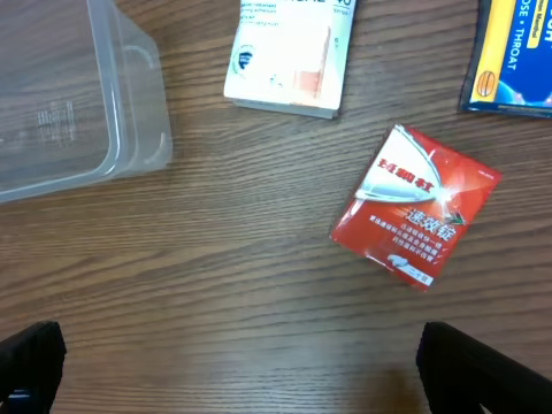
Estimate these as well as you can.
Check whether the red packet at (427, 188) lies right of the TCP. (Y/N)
Y
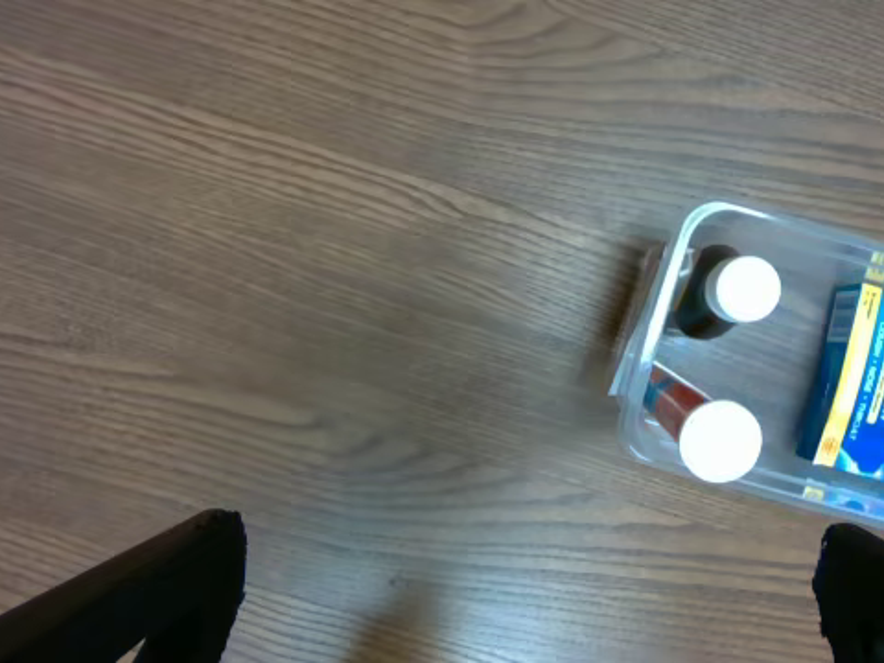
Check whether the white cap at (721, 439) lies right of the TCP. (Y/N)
Y
